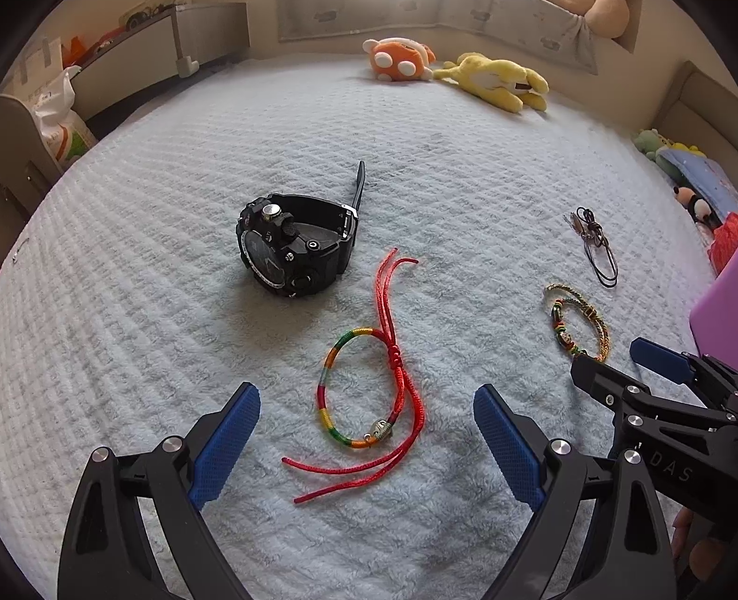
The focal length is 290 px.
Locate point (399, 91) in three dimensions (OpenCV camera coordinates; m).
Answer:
(0.052, -0.351, 0.391)

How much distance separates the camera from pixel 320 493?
9.9 cm

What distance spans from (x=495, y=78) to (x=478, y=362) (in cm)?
53.8

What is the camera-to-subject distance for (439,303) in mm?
157

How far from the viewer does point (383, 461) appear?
0.349 feet

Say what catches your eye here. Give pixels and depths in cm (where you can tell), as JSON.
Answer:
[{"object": "red string bracelet", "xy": [367, 392]}, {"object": "black watch", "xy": [297, 247], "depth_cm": 13.4}]

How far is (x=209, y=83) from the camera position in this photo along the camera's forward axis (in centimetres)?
51.5

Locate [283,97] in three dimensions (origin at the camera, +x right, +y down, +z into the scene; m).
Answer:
(-0.137, -0.327, 0.365)

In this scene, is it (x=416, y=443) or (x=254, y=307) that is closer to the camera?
(x=416, y=443)

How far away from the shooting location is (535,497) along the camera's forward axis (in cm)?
5.6

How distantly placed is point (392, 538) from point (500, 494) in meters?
0.053

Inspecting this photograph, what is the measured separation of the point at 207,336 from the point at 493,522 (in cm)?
17.2

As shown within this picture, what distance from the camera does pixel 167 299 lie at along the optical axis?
0.150m

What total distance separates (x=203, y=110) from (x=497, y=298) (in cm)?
52.6

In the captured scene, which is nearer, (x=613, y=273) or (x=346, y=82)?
(x=613, y=273)

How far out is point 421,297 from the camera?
15.9cm

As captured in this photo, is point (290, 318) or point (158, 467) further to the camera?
point (290, 318)

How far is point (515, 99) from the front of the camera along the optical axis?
0.398 metres
